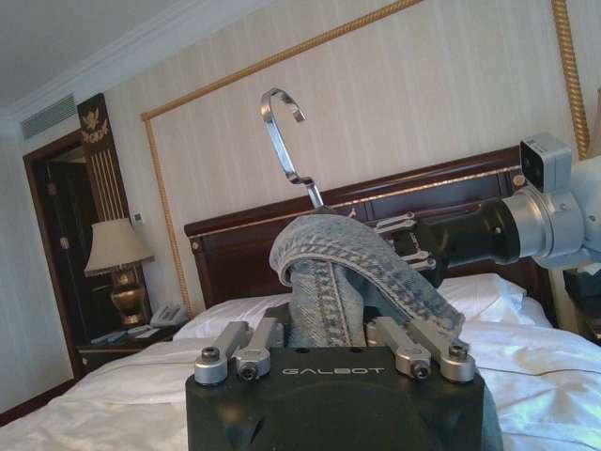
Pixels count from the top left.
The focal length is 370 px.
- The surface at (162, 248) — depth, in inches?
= 102.9
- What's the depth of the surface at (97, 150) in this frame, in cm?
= 276.7
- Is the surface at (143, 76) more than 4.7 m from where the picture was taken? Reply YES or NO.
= NO
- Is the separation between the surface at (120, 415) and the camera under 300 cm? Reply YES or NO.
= YES
